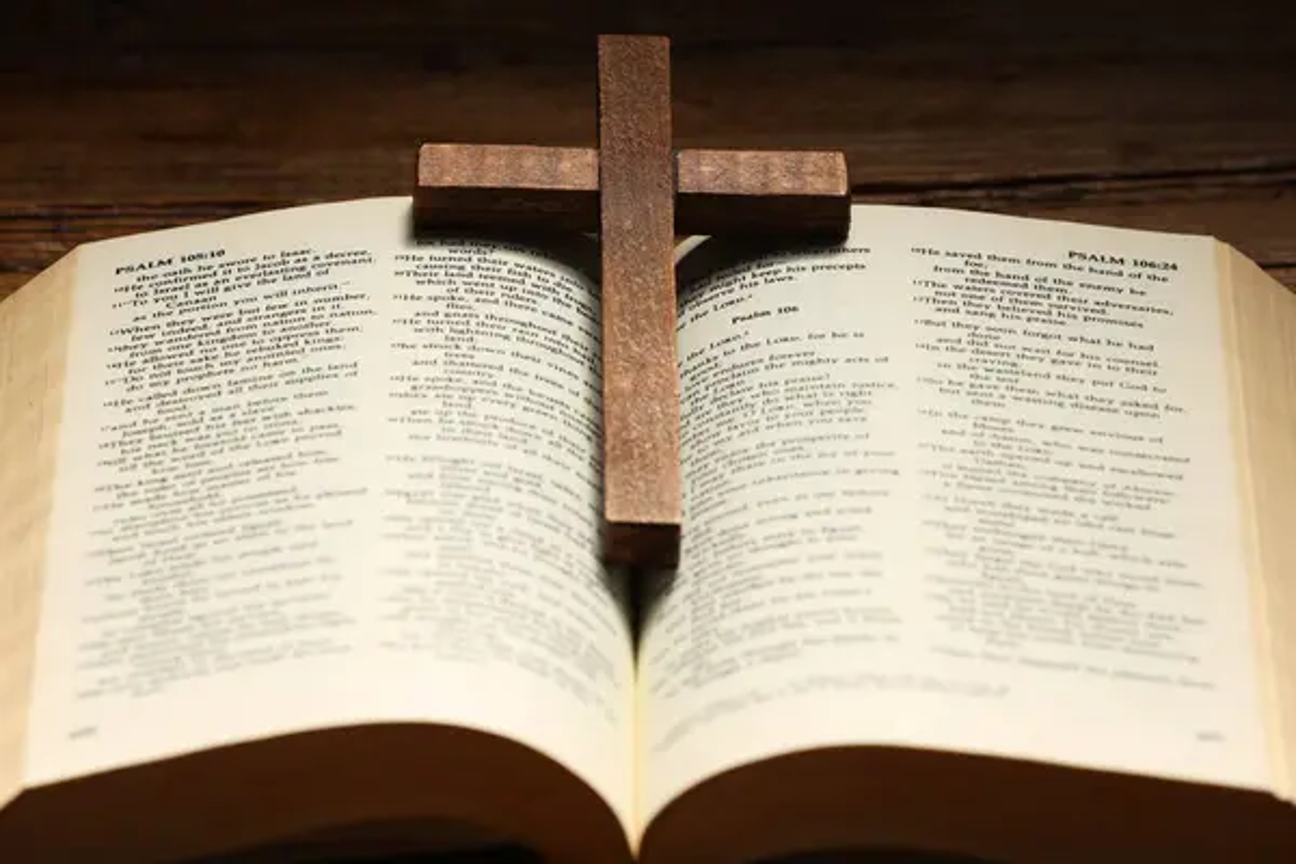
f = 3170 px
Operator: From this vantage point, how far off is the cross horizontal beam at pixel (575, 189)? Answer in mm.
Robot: 693
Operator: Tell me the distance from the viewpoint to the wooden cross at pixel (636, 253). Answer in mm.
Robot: 685
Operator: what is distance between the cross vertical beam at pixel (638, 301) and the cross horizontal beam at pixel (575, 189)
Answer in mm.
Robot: 33
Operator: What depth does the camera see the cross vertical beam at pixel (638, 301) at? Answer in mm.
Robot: 677
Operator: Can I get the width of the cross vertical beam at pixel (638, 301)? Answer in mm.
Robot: 15
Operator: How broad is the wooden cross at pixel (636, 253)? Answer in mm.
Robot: 93
